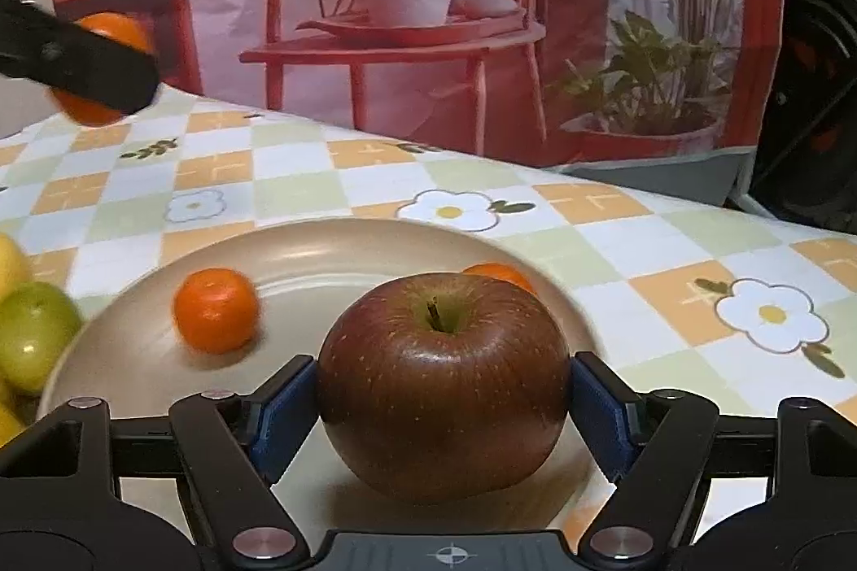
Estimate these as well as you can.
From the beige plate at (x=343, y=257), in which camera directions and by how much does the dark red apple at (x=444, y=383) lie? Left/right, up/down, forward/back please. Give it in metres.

right 0.046 meters; down 0.016 meters; back 0.153 meters

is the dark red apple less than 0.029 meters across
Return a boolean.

false

